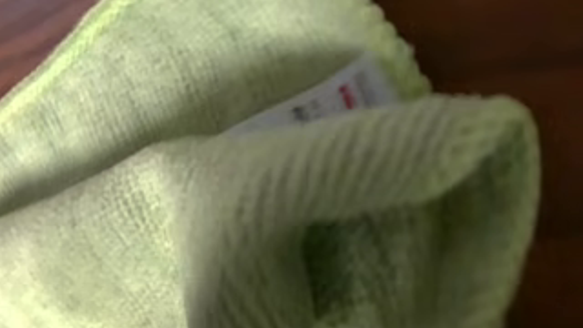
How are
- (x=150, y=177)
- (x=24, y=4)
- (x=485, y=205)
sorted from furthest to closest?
(x=24, y=4), (x=150, y=177), (x=485, y=205)

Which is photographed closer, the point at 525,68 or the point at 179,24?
the point at 525,68

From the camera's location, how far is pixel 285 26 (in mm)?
100

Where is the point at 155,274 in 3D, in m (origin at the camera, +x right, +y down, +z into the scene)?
(-0.025, 0.020, 0.109)

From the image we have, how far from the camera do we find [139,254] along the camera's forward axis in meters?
0.109

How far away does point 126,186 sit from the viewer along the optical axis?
0.106m

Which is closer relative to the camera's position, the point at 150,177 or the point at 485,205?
the point at 485,205

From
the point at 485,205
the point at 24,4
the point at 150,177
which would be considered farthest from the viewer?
the point at 24,4

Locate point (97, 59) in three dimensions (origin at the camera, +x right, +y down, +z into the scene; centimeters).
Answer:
(-4.0, -2.1, 12.6)

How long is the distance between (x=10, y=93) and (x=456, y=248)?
4.85 inches

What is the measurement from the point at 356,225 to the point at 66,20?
9.0cm

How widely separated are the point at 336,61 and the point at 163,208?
0.037 m

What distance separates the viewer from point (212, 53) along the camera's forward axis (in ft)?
0.359

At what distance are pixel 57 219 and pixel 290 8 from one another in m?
0.062

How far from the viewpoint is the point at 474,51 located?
88 mm

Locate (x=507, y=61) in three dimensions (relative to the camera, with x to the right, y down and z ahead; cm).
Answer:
(3.2, -1.5, 8.6)

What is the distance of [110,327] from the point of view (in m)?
0.122

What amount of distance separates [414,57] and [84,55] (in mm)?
72

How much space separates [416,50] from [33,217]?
3.32 inches

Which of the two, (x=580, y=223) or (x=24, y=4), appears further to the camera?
(x=24, y=4)

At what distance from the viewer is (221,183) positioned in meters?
0.084

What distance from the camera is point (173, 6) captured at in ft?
0.367

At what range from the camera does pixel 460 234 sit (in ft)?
0.261
